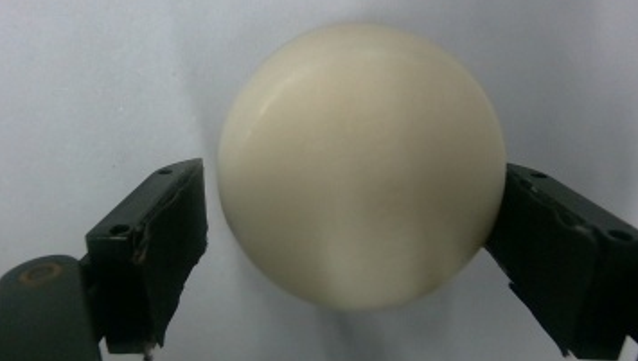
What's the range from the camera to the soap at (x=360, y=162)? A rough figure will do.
3 in from the camera.
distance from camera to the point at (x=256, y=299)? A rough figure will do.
Roughly 5 in from the viewpoint.
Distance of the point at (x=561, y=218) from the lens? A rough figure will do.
Depth: 3 in.
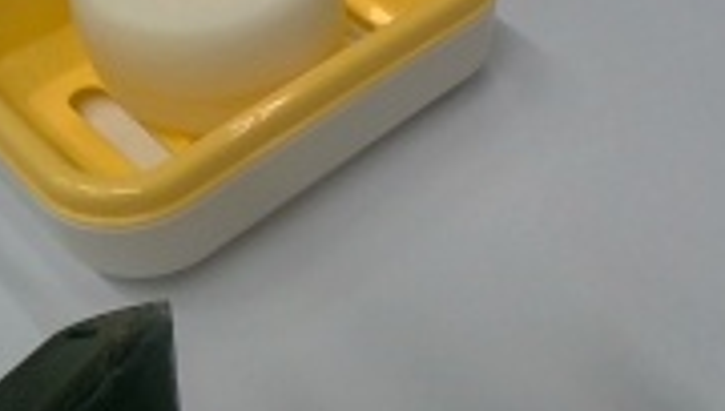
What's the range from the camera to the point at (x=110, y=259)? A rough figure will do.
8 in from the camera.
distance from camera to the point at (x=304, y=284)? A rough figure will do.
Roughly 8 in from the viewpoint.
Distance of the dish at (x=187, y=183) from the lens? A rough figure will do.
Depth: 7 in.
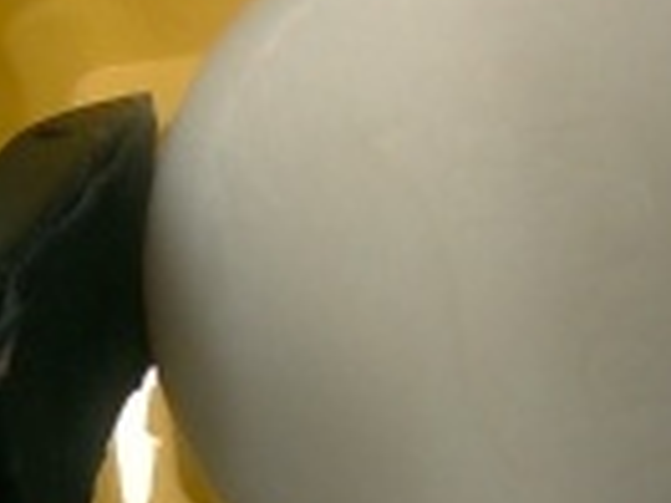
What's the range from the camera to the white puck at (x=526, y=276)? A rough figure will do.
3 in from the camera.
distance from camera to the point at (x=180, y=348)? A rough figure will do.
Roughly 3 in from the viewpoint.
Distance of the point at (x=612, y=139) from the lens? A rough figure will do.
Depth: 3 in.
